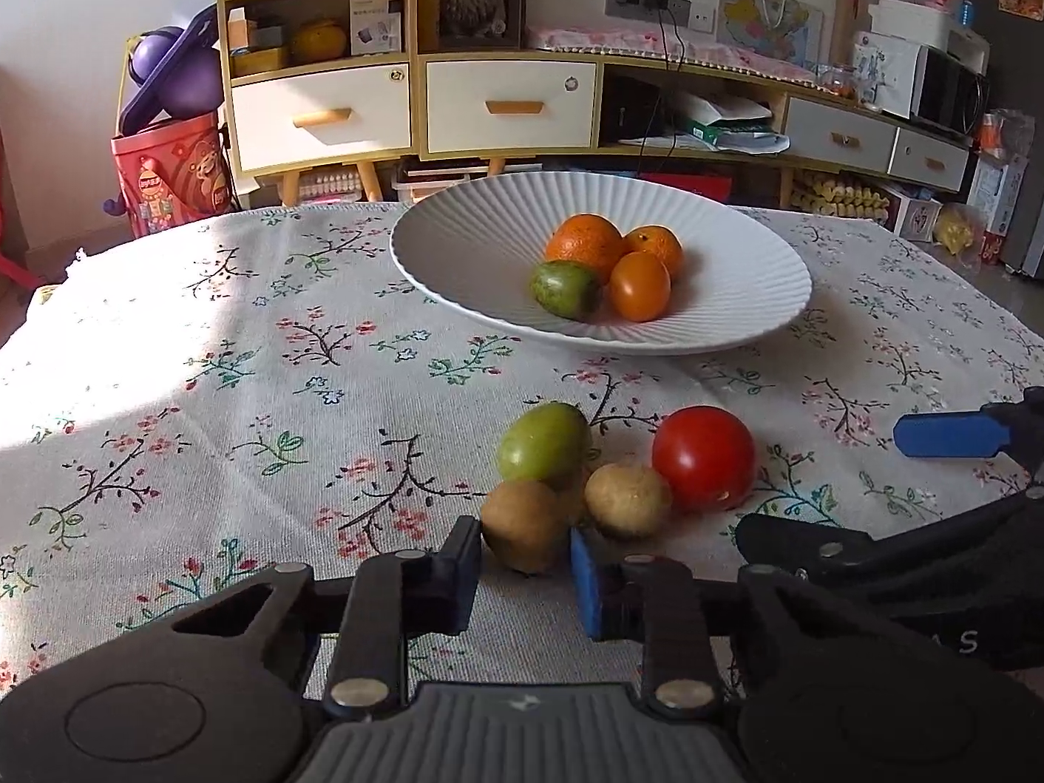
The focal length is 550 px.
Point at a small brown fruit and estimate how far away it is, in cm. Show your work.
Location: (525, 525)
Edges: (526, 481), (526, 574)
Size in pixels = 574 - 481 = 93 px
Actual size ≈ 2.6 cm
Distance from the camera = focal length × actual size / size in pixels = 550 × 2.6 / 93 = 15.4 cm
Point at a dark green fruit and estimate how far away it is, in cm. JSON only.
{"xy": [564, 288], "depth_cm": 24.3}
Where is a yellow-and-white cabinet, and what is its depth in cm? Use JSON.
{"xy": [400, 100], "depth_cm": 95.6}
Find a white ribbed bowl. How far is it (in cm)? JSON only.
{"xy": [466, 248], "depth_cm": 28.1}
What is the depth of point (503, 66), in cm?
96.0
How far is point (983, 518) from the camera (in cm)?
9.7
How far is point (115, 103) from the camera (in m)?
0.93
